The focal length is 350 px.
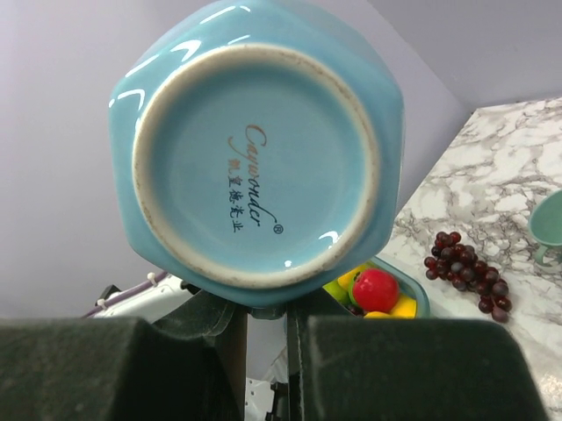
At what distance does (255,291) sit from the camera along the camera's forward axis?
0.088m

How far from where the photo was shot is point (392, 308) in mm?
589

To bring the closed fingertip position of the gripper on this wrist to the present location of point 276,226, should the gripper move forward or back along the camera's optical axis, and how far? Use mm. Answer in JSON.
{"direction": "back", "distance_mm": 64}

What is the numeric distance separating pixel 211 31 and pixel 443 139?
93.6 cm

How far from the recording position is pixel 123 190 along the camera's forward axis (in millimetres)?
79

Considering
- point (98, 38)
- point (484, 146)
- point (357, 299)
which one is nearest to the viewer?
point (357, 299)

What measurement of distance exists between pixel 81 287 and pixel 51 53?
469 mm

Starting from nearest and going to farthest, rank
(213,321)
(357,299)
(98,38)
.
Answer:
(213,321) → (357,299) → (98,38)

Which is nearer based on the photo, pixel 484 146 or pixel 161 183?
pixel 161 183

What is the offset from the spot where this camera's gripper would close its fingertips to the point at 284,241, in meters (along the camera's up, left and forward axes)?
(0.012, -0.006, -0.063)

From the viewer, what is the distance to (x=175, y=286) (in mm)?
373

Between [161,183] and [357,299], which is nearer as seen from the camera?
[161,183]

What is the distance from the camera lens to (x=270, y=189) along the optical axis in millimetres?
84

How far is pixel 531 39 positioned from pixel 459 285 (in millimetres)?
468

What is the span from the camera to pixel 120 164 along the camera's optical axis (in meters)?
0.078

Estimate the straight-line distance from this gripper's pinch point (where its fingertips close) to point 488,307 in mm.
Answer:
474

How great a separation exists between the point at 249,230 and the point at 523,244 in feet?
1.954

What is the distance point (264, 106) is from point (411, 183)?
0.878 metres

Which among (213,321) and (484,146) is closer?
(213,321)

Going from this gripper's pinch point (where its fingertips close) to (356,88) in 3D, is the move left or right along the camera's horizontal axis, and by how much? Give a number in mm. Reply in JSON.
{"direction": "right", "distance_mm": 23}

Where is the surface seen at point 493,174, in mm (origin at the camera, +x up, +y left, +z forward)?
(74, -417, 679)

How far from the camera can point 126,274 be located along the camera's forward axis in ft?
2.458

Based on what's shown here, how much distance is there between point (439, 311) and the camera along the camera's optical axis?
1.913 feet

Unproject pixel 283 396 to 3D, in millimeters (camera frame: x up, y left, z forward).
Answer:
(-297, 0, 553)

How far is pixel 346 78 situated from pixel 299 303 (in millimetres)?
55

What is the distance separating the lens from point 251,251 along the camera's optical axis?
8.6 cm

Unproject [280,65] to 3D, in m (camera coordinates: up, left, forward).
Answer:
(0.031, 0.001, 0.073)
